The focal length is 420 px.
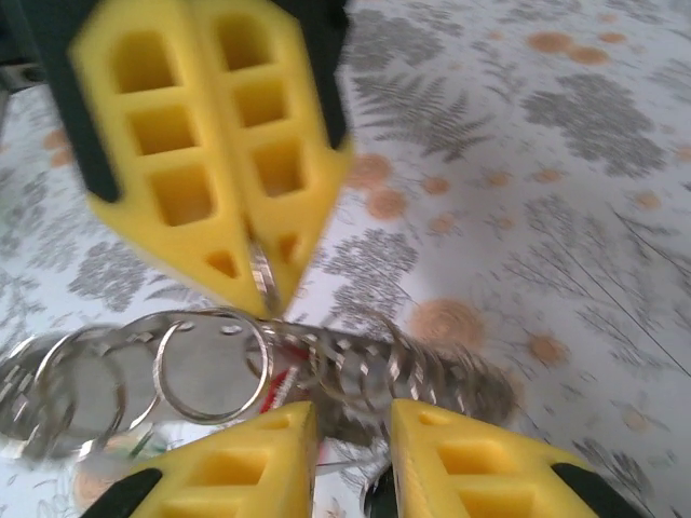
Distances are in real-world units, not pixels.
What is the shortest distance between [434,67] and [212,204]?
1.242 feet

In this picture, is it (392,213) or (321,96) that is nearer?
(321,96)

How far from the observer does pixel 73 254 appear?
1.061 ft

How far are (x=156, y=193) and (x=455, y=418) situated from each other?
0.228 feet

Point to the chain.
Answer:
[432,368]

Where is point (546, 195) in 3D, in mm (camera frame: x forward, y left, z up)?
(289, -137, 43)

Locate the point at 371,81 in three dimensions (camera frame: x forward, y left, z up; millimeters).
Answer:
(407, -23, 172)

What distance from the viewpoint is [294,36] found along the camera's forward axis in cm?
8.0

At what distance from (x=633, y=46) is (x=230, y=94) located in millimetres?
443

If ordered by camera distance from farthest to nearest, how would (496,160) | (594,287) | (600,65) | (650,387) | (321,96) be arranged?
(600,65)
(496,160)
(594,287)
(650,387)
(321,96)

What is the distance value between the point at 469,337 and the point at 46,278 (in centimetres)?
30.4

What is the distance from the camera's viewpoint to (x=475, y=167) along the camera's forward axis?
31.5cm

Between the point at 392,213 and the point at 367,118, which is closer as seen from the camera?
the point at 392,213

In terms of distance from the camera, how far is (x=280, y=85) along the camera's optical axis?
0.266ft

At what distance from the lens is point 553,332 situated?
23.0 centimetres

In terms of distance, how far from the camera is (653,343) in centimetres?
21.8

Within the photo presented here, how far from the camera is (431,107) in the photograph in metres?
0.368

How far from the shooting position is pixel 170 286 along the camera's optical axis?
0.289m
